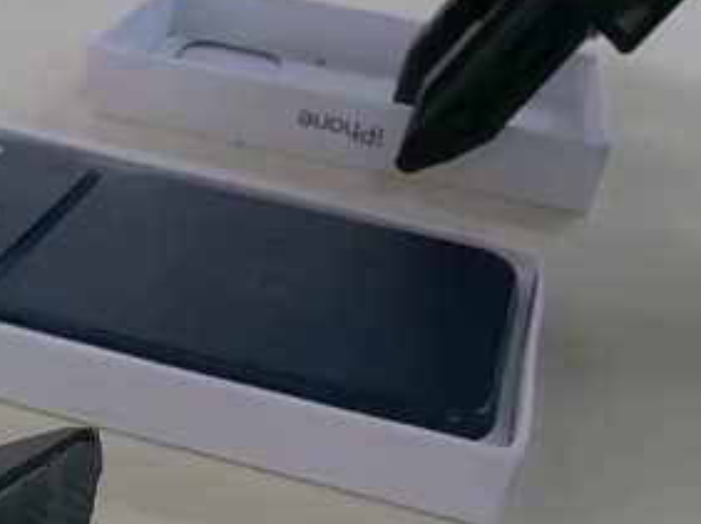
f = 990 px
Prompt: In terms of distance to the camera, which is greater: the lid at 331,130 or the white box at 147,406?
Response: lid

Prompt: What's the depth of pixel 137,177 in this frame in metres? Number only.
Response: 0.273

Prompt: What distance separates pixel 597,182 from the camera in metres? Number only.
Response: 0.372

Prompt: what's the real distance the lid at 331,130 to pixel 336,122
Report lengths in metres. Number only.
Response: 0.003

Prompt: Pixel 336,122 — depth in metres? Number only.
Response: 0.344

